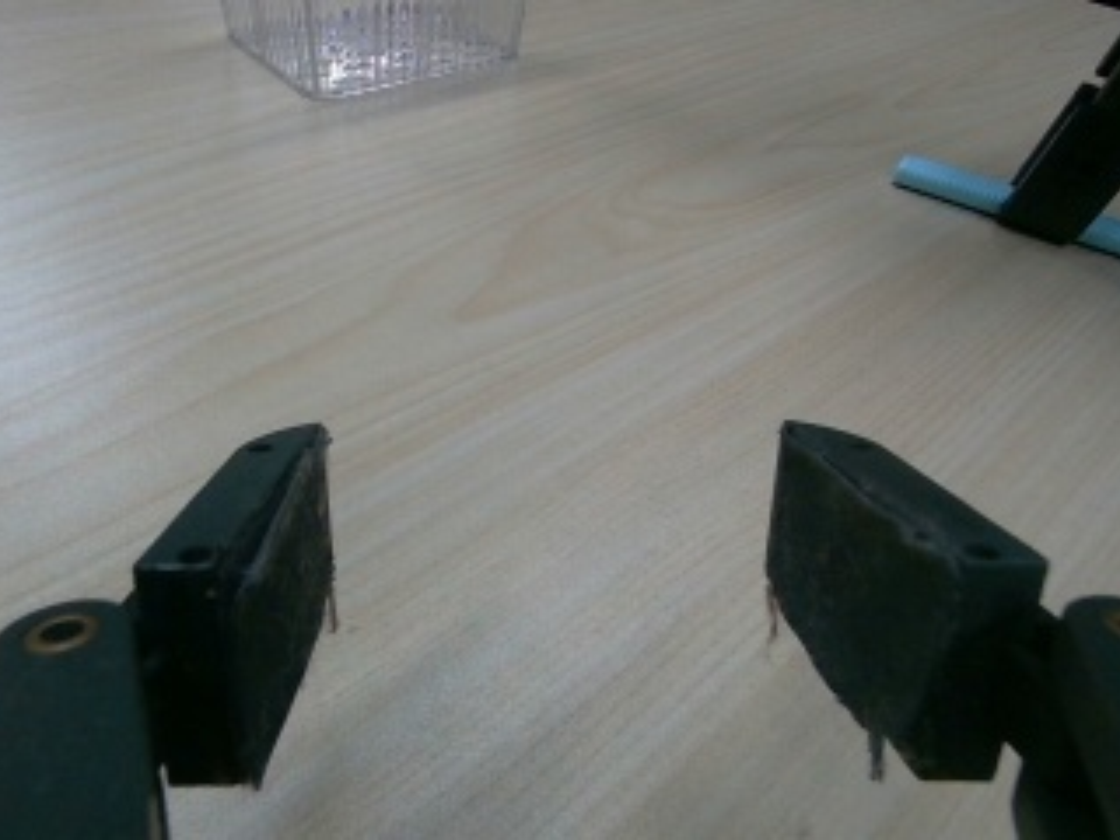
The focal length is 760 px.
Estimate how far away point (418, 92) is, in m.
0.289
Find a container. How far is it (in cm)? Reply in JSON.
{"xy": [348, 47], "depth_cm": 26.8}
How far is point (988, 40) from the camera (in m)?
0.393
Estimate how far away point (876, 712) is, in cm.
7.7
